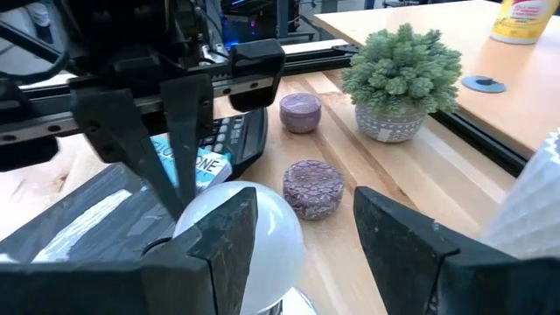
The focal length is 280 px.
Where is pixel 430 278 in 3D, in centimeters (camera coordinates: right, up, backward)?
(3.3, -2.7, -6.2)

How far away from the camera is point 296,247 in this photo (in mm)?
119

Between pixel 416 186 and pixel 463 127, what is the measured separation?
0.457 ft

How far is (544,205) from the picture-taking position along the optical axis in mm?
184

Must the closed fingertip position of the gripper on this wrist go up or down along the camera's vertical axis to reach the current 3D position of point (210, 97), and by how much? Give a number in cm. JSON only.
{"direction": "up", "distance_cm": 5.2}

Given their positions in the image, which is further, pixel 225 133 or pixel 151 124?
pixel 225 133

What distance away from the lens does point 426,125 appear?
0.427 metres

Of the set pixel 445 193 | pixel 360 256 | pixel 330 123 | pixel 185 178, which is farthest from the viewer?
pixel 330 123

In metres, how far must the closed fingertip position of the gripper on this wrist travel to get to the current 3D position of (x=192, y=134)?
0.078

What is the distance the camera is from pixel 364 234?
0.096m

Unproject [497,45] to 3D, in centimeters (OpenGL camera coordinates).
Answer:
(53.8, 27.5, -69.4)

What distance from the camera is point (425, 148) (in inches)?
15.09

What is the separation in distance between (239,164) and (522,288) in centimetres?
29.5

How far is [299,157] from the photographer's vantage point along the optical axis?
0.376 m

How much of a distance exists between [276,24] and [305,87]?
1.996m

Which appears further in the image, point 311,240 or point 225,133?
point 225,133

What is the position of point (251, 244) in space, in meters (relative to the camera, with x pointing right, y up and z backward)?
(-0.009, -0.029, -0.095)

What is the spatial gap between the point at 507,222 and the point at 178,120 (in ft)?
0.823

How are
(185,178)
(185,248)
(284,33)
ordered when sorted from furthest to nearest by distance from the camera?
(284,33) → (185,178) → (185,248)

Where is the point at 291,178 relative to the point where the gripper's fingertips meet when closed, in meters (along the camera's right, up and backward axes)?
(0.003, -0.004, -0.184)

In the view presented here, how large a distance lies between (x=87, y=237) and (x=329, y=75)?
47.8cm

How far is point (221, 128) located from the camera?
39.0 centimetres

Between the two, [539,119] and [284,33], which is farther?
[284,33]

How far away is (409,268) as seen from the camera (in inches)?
2.73

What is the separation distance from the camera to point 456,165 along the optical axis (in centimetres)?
35.6

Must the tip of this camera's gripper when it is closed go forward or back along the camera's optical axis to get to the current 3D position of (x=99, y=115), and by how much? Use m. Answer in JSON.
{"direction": "forward", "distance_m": 0.029}

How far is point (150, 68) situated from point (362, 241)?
0.447 feet
